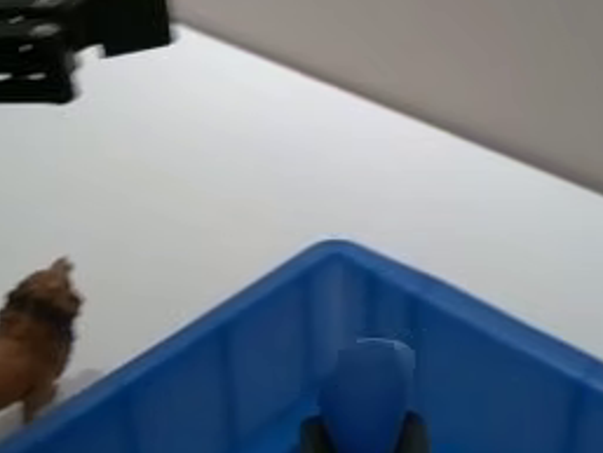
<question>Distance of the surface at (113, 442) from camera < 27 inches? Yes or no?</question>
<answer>yes</answer>
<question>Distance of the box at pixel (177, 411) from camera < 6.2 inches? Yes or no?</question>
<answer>no</answer>
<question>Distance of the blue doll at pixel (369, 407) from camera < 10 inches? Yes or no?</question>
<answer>yes</answer>
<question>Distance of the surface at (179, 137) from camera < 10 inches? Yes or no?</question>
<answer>no</answer>
